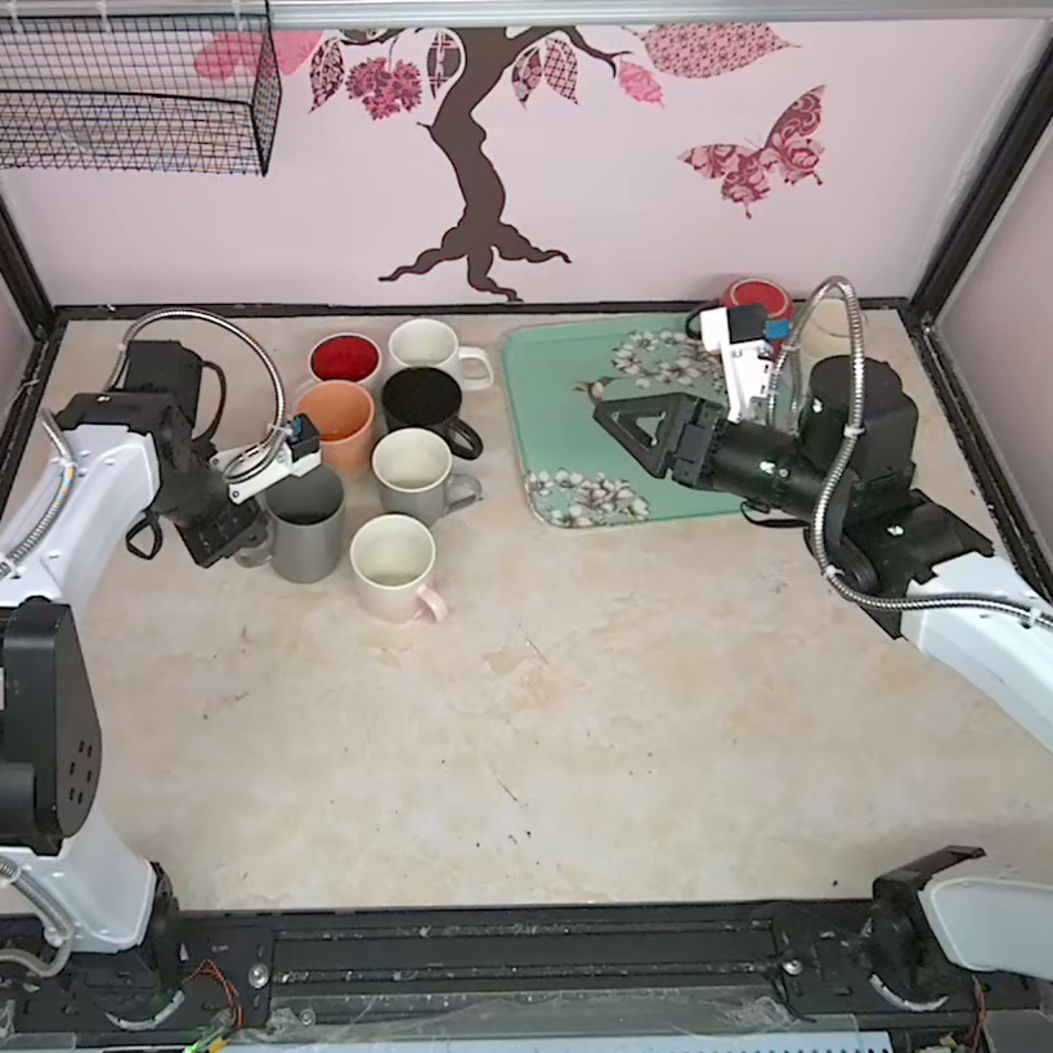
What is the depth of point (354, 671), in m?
0.926
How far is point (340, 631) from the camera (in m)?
0.952
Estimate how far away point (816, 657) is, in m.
0.931
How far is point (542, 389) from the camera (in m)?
1.153
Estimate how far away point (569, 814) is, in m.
0.837
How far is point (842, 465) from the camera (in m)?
0.605
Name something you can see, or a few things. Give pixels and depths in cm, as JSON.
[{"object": "black and white mug", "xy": [413, 398], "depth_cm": 101.6}, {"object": "black wire basket", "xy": [178, 68], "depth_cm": 96.1}]
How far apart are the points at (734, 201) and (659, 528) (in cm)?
44.4
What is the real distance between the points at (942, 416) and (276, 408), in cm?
81.9
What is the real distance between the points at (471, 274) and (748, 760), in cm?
67.3
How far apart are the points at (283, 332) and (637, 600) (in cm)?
55.5
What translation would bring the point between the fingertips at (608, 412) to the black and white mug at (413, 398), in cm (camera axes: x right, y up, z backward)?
-16.8, 1.1, -25.0
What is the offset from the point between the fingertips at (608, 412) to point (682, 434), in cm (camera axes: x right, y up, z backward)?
4.0, -1.5, 8.3
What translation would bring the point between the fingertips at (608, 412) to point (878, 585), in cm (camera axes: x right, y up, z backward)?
14.4, -10.8, 16.9
